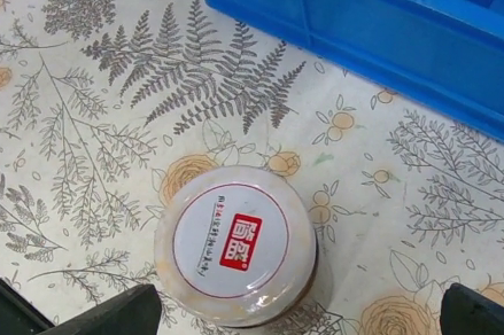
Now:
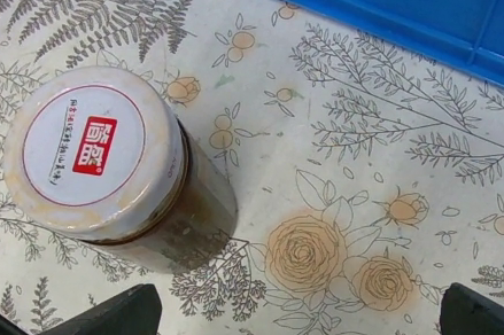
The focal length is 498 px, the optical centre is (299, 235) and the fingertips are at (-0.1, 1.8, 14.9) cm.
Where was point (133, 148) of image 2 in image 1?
[277, 248]
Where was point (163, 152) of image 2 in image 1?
[305, 254]
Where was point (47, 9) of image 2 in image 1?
[158, 78]
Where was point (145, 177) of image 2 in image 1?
[287, 276]
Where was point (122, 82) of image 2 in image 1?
[266, 183]
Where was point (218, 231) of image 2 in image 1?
[315, 303]
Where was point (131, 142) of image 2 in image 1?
[275, 242]
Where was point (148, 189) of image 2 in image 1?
[289, 288]
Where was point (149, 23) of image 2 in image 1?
[254, 97]
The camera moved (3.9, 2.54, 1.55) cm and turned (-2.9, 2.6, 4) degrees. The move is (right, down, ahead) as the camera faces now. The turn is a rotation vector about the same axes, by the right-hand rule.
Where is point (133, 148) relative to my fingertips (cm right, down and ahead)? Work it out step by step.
Same point in image 1: (277, 248)
Lens distortion: small
Without the rotation = (277, 248) rotated by (2.9, -2.6, -4) degrees = (254, 225)
Shift in x = 254 - 133 = 121 px
Pixels from centre = 254 - 299 = -45 px
Depth = (focal length * move right - pixels from centre * move ahead) / shift = (498 * 3.9 - (-45) * 1.55) / 121 = (1942.2 - (-69.75)) / 121 = 2011.95 / 121 = 16.6 cm
Right of the camera = (x - centre x) * depth / focal length = (133 - 299) * 16.6 / 498 = -5.5 cm
Down from the camera = (y - centre y) * depth / focal length = (148 - 235) * 16.6 / 498 = -2.9 cm
Offset = (right, down, depth) - fingertips = (-5.5, -2.9, 16.6) - (-0.1, 1.8, 14.9) = (-5.4, -4.7, 1.7) cm
Between the fingers? no
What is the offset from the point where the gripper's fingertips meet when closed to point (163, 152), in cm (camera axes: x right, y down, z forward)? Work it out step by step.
Same point in image 1: (305, 254)
Lens distortion: small
Without the rotation = (305, 254) rotated by (2.9, -2.6, -4) degrees = (283, 229)
Shift in x = 283 - 163 = 120 px
Pixels from centre = 283 - 299 = -16 px
Depth = (focal length * move right - pixels from centre * move ahead) / shift = (498 * 3.9 - (-16) * 1.55) / 120 = (1942.2 - (-24.8)) / 120 = 1967 / 120 = 16.4 cm
Right of the camera = (x - centre x) * depth / focal length = (163 - 299) * 16.4 / 498 = -4.5 cm
Down from the camera = (y - centre y) * depth / focal length = (152 - 235) * 16.4 / 498 = -2.7 cm
Offset = (right, down, depth) - fingertips = (-4.5, -2.7, 16.4) - (-0.1, 1.8, 14.9) = (-4.4, -4.5, 1.5) cm
Between the fingers? no
